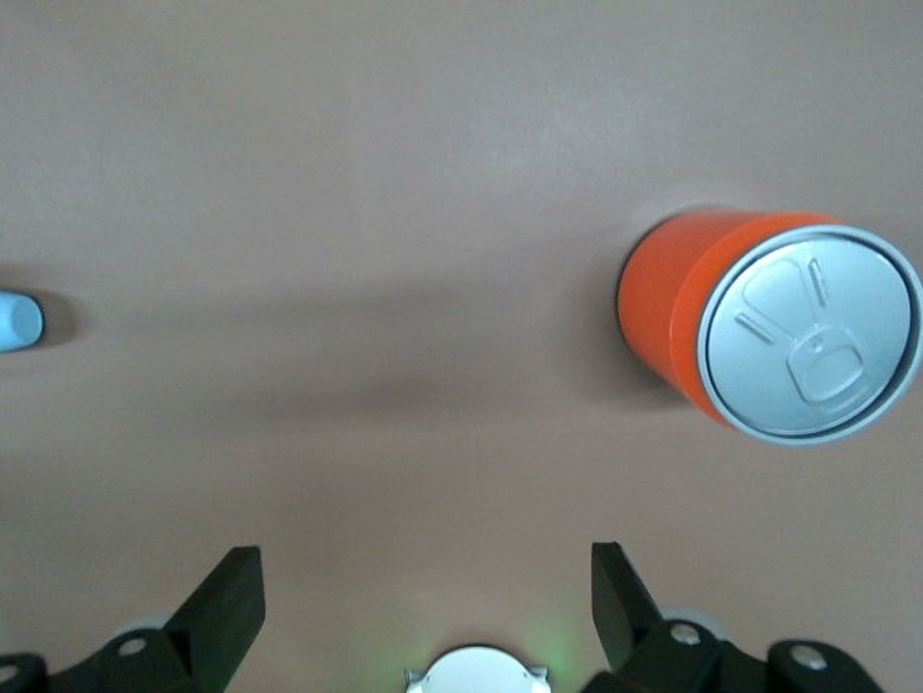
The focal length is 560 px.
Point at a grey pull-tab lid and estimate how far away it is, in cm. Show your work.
Position in the image: (809, 331)
Opposite edges: (810, 227), (810, 443)
Size in the image = 443 - 227 = 216 px
Actual size ~ 16.5 cm
Depth = focal length * actual size / size in the image = 560 * 16.5 / 216 = 42.8 cm
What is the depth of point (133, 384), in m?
0.631
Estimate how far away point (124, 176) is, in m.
0.572
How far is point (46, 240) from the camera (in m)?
0.590
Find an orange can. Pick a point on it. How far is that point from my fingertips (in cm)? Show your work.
Where the fingertips would meet: pixel (428, 552), depth ~ 16.4 cm
Orange can: pixel (776, 318), depth ~ 40.2 cm
Forward = object depth - fingertip depth = 40.2 - 16.4 = 23.8 cm
Right of the fingertips ~ 23.7 cm
Down from the fingertips ~ -8.2 cm
Distance = sqrt(forward**2 + right**2 + down**2) = sqrt(23.8**2 + 23.7**2 + (-8.2)**2) = 34.6 cm
